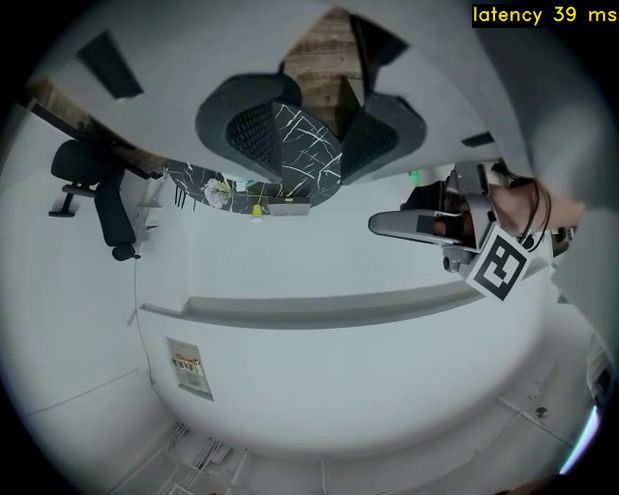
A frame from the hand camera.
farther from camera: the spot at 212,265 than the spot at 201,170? yes
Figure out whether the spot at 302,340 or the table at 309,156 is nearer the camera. the table at 309,156
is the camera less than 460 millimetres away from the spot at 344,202 no
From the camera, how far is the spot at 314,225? 1007 millimetres
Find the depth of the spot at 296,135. 384 millimetres
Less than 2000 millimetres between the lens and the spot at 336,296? yes
